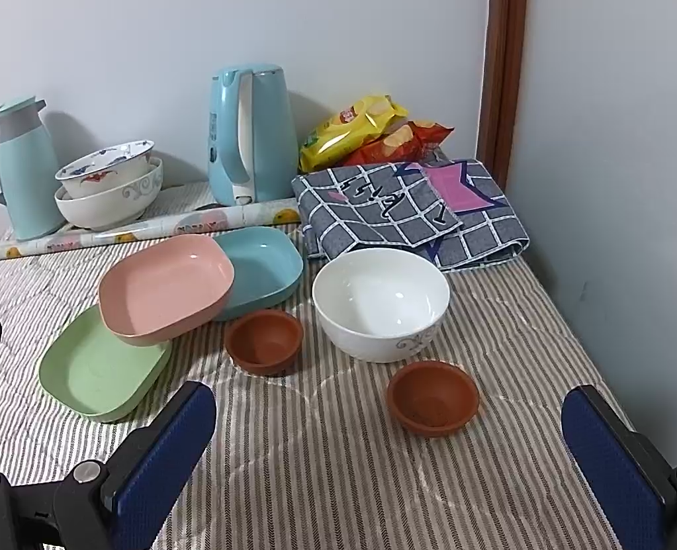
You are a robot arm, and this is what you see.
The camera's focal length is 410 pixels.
(1) Say the depth of the point at (488,409).
Options: 31.3 cm | 58.4 cm
Solution: 31.3 cm
(2) Is the distance from the camera to the point at (469,276) smaller than the distance from the camera to the point at (96,384)?
Options: No | Yes
Solution: No
(3) Determine whether the point at (650,55) is positioned at a distance of less than 10 cm from the camera.
Options: No | Yes
Solution: No
